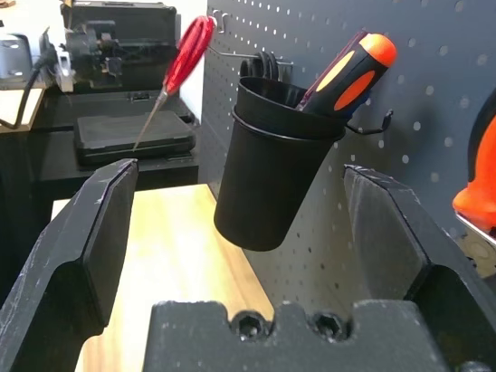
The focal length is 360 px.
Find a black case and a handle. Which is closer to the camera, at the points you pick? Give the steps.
Black case: at (105, 140), depth ~ 97.1 cm
Handle: at (345, 86), depth ~ 21.8 cm
Depths: 21.8 < 97.1
Closer to the camera: handle
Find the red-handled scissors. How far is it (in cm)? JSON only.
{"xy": [194, 43], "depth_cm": 34.0}
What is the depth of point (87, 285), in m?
0.08
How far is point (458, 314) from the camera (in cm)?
7.3
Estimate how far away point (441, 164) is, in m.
0.22
